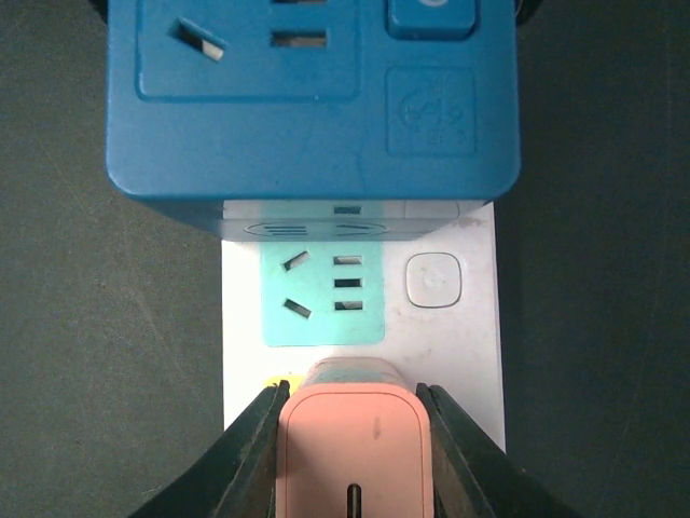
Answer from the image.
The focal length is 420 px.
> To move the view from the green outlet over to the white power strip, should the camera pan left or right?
Right
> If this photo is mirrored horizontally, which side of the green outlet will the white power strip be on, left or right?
Left
